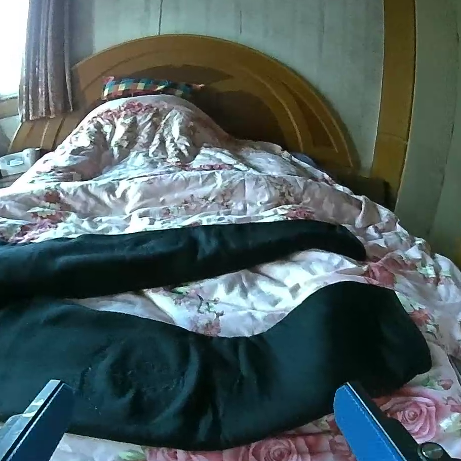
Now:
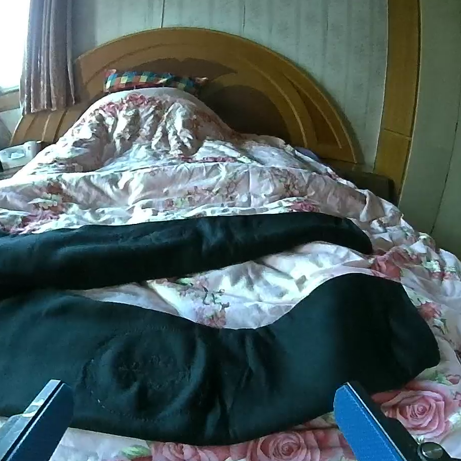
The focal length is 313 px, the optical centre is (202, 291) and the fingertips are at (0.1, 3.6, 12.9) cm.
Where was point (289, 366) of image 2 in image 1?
[280, 373]
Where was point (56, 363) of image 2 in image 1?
[54, 370]
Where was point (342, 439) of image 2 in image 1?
[334, 444]
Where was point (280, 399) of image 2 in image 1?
[271, 405]
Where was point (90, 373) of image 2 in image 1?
[87, 379]
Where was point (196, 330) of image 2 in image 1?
[190, 337]
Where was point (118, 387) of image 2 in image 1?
[113, 393]
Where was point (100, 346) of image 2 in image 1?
[96, 354]
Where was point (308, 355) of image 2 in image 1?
[299, 362]
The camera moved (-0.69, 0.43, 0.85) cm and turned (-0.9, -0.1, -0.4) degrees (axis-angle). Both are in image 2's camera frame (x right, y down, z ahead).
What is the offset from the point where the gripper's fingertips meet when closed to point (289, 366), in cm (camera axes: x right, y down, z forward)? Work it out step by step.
In image 1: (280, 373)
Lens distortion: small
Without the rotation = (280, 373) rotated by (0.9, 0.1, 0.4) degrees = (280, 368)
Shift in x = 280 - 289 = -9 px, too small to triangulate
Depth by eye ≈ 30.8 cm
Right of the camera ≈ 8.9 cm
Down from the camera ≈ 7.7 cm
From the fingertips = (right, down, depth) - fingertips = (8.9, 7.7, 30.8) - (0.1, 3.6, 12.9) = (8.8, 4.1, 17.9) cm
Between the fingers? no
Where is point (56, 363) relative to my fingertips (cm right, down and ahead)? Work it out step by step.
In image 1: (54, 370)
Lens distortion: too large to triangulate
Depth by eye ≈ 31.4 cm
Right of the camera ≈ -16.3 cm
Down from the camera ≈ 8.1 cm
From the fingertips = (right, down, depth) - fingertips = (-16.3, 8.1, 31.4) - (0.1, 3.6, 12.9) = (-16.4, 4.5, 18.5) cm
Between the fingers? no
